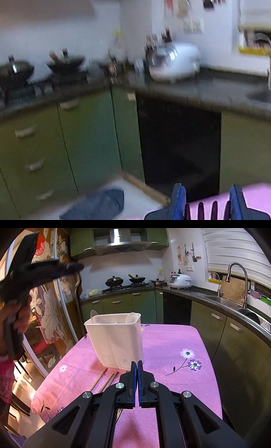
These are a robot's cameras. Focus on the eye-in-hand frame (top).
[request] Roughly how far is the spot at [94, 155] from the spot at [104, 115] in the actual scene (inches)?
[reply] about 11.4 inches
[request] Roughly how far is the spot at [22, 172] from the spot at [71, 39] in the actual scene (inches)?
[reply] about 44.5 inches
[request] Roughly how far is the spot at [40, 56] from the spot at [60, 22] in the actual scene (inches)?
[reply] about 12.3 inches
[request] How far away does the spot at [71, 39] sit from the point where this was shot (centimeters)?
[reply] about 199.9 centimeters
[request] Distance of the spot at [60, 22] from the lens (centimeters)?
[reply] about 191.3 centimeters
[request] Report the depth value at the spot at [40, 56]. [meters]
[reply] about 1.861 meters
